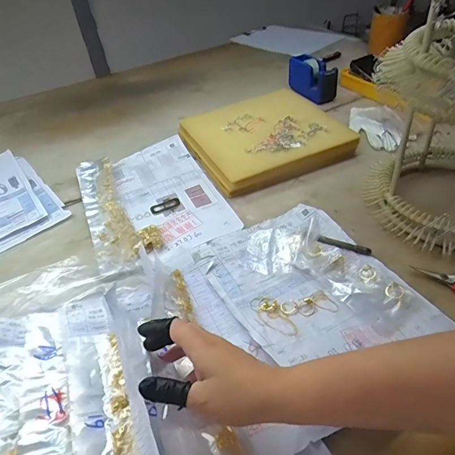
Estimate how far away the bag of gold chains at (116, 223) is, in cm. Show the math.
Edges: (105, 158), (134, 264)
Actual size: about 18.0 cm
Size in the image = sqrt((134 - 105)^2 + (264 - 158)^2) = 110 px
Focal length: about 380 px
Distance from the camera = focal length * actual size / size in the image = 380 * 18.0 / 110 = 62.2 cm
